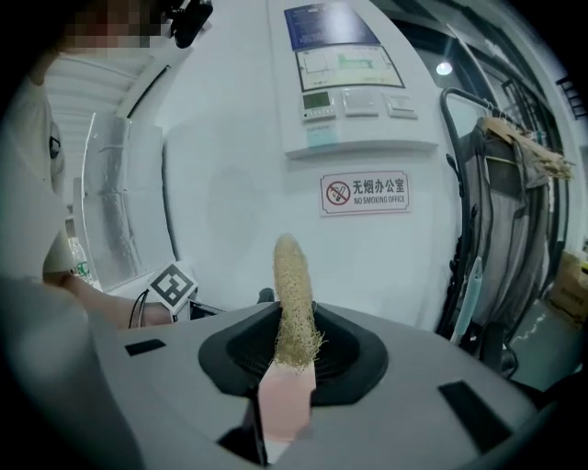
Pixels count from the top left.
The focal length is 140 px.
what is distance of the spot at pixel [205, 283] to the camera
I need it in meters. Answer in JSON. -> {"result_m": 0.548}
What's the 3D distance the spot at [292, 294] to the spot at pixel [403, 246]? I need it in meters. Answer in JSON. -> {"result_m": 0.407}
Please report the distance between the lens and the spot at pixel [373, 182]. I need it in meters. Answer in JSON. -> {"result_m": 0.338}
depth from camera for the spot at pixel [403, 246]
I need it in meters. Answer in JSON. -> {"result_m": 0.342}
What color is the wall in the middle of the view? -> White
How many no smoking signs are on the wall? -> One
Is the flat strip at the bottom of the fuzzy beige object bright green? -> No, it's pale pink.
